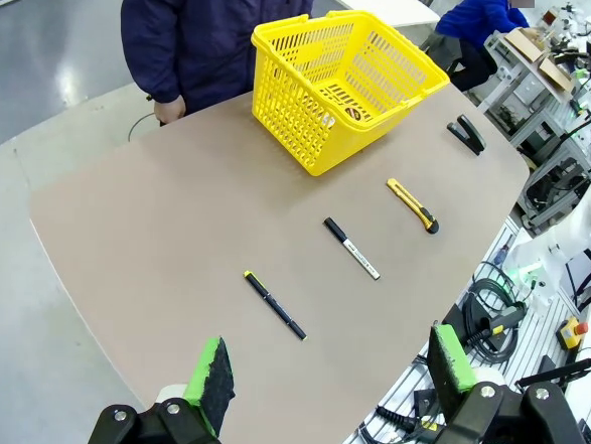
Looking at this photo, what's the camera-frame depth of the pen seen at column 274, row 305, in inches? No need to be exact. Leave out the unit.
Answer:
21
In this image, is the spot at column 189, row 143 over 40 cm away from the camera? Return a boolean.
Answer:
true
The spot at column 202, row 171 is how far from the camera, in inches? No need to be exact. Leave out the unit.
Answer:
24
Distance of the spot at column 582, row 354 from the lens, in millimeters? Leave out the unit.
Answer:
814
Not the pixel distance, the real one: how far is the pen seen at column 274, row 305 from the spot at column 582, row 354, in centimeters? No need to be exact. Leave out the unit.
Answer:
99
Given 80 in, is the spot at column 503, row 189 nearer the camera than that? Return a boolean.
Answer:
true
